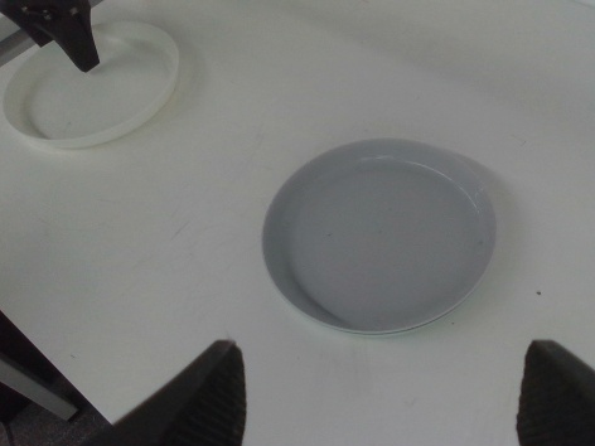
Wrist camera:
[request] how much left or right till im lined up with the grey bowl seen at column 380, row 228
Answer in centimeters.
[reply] Right by 1.5 cm
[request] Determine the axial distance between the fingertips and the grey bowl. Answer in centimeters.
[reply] 32.6 cm
